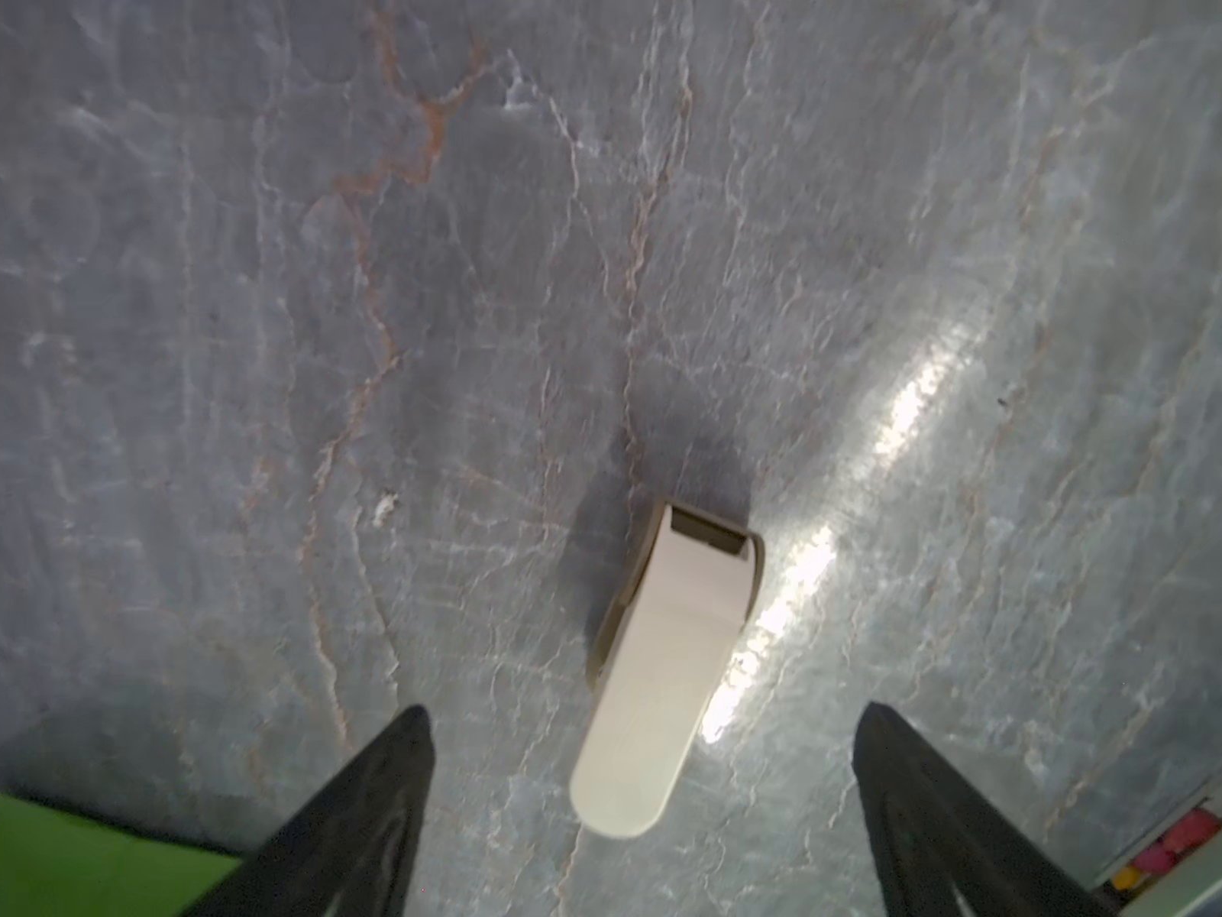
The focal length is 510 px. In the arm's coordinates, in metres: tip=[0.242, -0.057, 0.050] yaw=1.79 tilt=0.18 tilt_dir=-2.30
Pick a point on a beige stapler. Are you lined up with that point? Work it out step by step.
Beige stapler: at (668, 659)
Where the gripper would land: (652, 687)
Offset right in the picture ≈ 0.002 m
Offset up in the picture ≈ 0.006 m
Picture right, in the arm's axes = (cos(yaw), sin(yaw)) = (cos(1.79), sin(1.79)) = (-0.217, 0.976)
Picture up, in the arm's axes = (-sin(yaw), cos(yaw)) = (-0.976, -0.217)
Move = offset right × picture right + offset up × picture up = 0.002 × (-0.217, 0.976) + 0.006 × (-0.976, -0.217) = (-0.006, 0.001) m
Target = tip + move = (0.242, -0.057) + (-0.006, 0.001) = (0.236, -0.056) m
Length of the move = √((-0.006)² + 0.001²) = 0.006 m
Lined up (within 0.02 m)? 0.006 < 0.02, so yes
